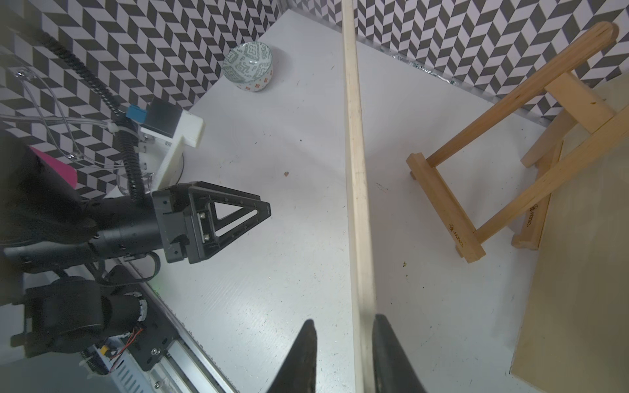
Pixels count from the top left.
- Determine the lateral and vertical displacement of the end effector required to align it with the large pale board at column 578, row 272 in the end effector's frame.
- Shift 12.1 in right and 4.1 in down.
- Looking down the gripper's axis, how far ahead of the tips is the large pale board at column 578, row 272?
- Still 5.7 in.
